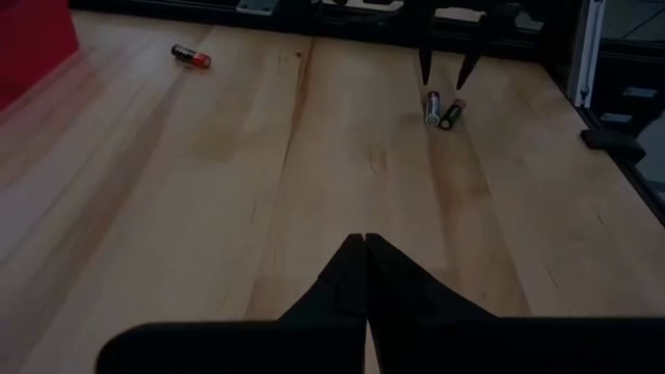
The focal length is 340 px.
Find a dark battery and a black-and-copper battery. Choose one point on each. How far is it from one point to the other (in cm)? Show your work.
Dark battery: at (453, 112), depth ≈ 35.9 cm
Black-and-copper battery: at (185, 55), depth ≈ 38.9 cm
Difference in the image plane ≈ 31.0 cm
Depth difference = 38.9 - 35.9 = 3.0 cm
Total distance = √(difference in the image plane² + depth difference²) = √(31.0² + 3.0²) = 31.1 cm
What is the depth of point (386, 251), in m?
0.089
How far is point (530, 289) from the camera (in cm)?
23.8
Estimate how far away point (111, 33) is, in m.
0.430
